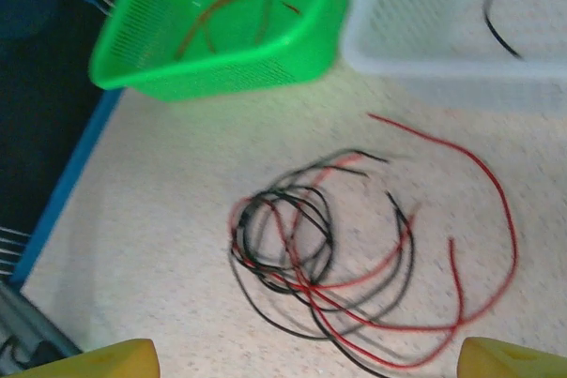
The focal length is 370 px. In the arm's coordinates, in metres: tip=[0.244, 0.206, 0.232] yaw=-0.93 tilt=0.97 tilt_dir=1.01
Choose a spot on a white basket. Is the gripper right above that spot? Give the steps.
White basket: pixel (428, 39)
Where the gripper would land: (446, 375)
Offset right in the image ≈ 0.037 m, ignoring height (the point only appears left of the landing spot because of the viewpoint)
Offset up in the image ≈ 0.287 m
Image right, in the arm's axes = (cos(yaw), sin(yaw)) = (cos(-0.93), sin(-0.93)) = (0.598, -0.802)
Image up, in the arm's axes = (-sin(yaw), cos(yaw)) = (0.802, 0.598)
Move = offset right × image right + offset up × image up = 0.037 × (0.598, -0.802) + 0.287 × (0.802, 0.598) = (0.252, 0.142) m
New position = tip + move = (0.244, 0.206) + (0.252, 0.142) = (0.496, 0.348) m
Distance to move = √(0.252² + 0.142²) = 0.289 m
Lined up (within 0.02 m)? 0.289 ≥ 0.02, so no
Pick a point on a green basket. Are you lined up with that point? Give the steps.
Green basket: pixel (297, 25)
Where the gripper would land: (446, 375)
Offset right in the image ≈ -0.062 m
Offset up in the image ≈ 0.286 m
Image right, in the arm's axes = (cos(yaw), sin(yaw)) = (cos(-0.93), sin(-0.93)) = (0.598, -0.802)
Image up, in the arm's axes = (-sin(yaw), cos(yaw)) = (0.802, 0.598)
Move = offset right × image right + offset up × image up = -0.062 × (0.598, -0.802) + 0.286 × (0.802, 0.598) = (0.192, 0.221) m
New position = tip + move = (0.244, 0.206) + (0.192, 0.221) = (0.436, 0.427) m
Distance to move = √(0.192² + 0.221²) = 0.293 m
Lined up (within 0.02 m)? 0.293 ≥ 0.02, so no
